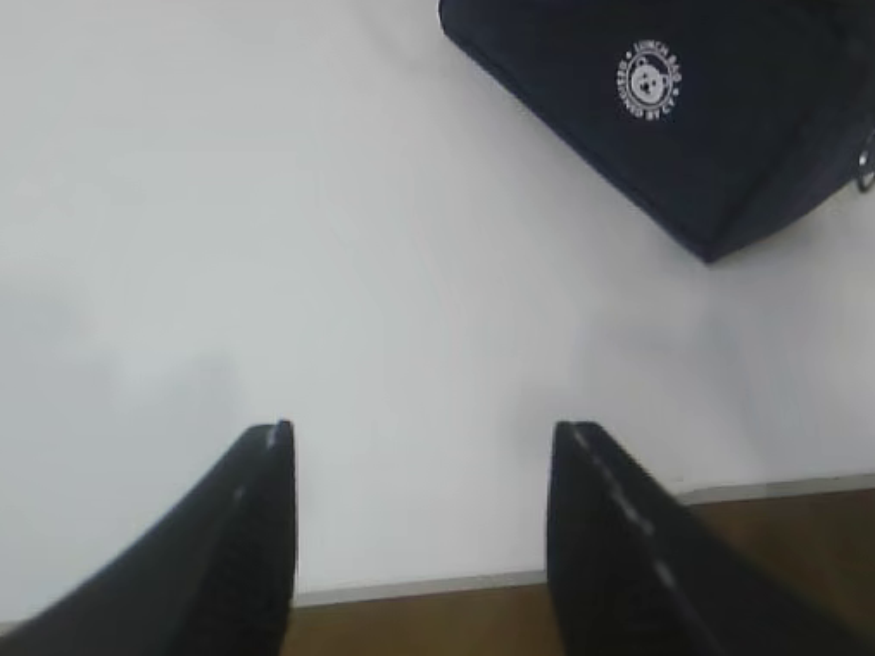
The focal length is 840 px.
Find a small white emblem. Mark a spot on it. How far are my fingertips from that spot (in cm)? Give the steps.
Where the fingertips would meet: at (428, 493), depth ≈ 12.0 cm
Small white emblem: at (651, 76), depth ≈ 34.1 cm
Ahead = object depth - fingertip depth = 34.1 - 12.0 = 22.1 cm
Right of the fingertips ≈ 9.4 cm
Down from the fingertips ≈ -10.8 cm
Total distance = √(ahead² + right² + down²) = √(22.1² + 9.4² + (-10.8)²) = 26.3 cm
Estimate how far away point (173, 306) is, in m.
0.348
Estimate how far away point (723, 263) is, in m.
0.380
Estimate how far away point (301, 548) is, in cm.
29.2
